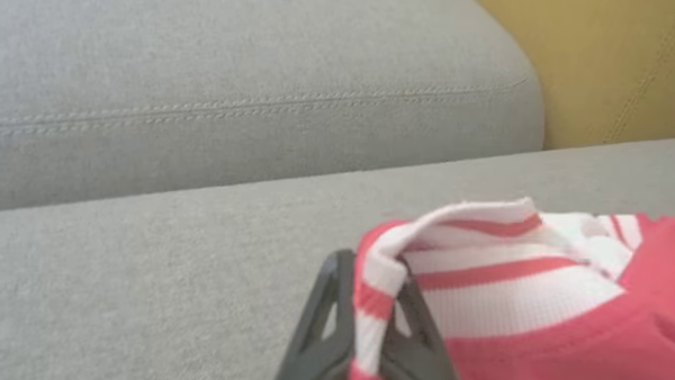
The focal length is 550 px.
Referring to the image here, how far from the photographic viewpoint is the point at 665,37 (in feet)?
1.521

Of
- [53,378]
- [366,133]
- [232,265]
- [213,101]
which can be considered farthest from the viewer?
[366,133]

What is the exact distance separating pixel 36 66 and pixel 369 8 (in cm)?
26.6

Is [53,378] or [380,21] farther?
[380,21]

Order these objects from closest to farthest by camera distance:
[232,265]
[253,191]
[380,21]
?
[232,265]
[253,191]
[380,21]

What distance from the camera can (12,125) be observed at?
347mm

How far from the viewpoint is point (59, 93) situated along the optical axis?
36.1 cm

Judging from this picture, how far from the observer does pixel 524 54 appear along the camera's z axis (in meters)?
0.541

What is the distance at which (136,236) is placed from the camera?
246 mm

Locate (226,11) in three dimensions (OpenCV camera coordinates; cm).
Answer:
(-8.5, -13.7, 43.5)

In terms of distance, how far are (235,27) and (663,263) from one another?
0.341 metres

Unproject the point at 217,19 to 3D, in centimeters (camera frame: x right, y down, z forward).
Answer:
(-9.0, -12.9, 42.8)

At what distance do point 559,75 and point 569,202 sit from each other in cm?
29.9

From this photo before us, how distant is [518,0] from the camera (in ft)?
1.958

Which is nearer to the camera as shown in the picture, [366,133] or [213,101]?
[213,101]

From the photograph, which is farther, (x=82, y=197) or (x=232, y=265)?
(x=82, y=197)

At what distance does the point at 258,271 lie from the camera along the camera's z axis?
23.1 cm

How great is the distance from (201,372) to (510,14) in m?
0.547

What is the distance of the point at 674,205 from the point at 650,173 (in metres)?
0.043

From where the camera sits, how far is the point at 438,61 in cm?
46.6

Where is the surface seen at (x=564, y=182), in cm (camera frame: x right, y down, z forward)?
(13.6, -0.4, 32.5)

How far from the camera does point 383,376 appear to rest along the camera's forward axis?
7.7 centimetres

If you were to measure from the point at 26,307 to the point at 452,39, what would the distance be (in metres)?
0.400
